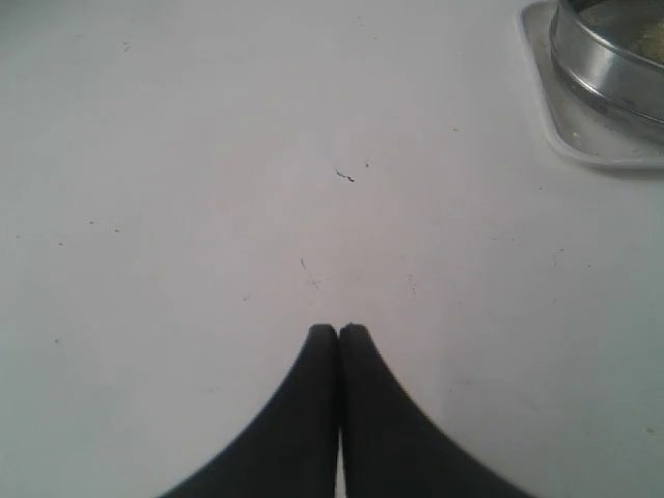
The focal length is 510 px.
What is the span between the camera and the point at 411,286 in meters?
0.25

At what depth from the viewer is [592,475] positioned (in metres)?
0.19

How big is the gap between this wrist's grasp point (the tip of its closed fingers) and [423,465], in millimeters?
55

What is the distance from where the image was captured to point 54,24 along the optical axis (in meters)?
0.48

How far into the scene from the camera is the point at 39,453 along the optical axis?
0.21 meters

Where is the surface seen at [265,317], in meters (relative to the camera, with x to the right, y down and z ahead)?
(-0.031, 0.045, 0.247)

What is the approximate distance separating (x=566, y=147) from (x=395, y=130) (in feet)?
0.34

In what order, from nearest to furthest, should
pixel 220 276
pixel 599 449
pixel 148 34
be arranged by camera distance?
pixel 599 449 → pixel 220 276 → pixel 148 34

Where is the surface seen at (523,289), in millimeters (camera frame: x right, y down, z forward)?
(93, 31, 248)

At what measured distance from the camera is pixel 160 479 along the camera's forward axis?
201 millimetres

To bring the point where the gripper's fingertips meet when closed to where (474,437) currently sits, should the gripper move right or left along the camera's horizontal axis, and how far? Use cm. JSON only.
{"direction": "right", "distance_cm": 5.5}

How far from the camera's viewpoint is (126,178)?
0.33 m

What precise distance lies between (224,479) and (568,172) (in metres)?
0.29

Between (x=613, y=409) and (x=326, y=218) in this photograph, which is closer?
(x=613, y=409)

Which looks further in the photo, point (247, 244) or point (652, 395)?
point (247, 244)

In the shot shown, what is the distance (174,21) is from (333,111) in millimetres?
206

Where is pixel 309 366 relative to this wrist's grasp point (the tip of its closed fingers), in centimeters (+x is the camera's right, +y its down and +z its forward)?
(-0.5, -0.6, -2.5)

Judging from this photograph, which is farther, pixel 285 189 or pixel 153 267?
pixel 285 189

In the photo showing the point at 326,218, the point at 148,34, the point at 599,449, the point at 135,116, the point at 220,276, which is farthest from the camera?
the point at 148,34

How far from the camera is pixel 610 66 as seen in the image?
30.4cm

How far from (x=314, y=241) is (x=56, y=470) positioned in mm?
153

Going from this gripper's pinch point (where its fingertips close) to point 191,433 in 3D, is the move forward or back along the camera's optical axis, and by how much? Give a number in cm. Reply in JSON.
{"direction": "forward", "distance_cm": 9.2}

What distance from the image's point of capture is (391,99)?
0.36m

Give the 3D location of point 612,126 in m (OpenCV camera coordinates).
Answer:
(0.176, -0.062, 0.321)

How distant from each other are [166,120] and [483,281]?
0.804 ft

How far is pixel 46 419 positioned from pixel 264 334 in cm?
9.8

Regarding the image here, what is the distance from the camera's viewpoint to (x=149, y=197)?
1.024ft
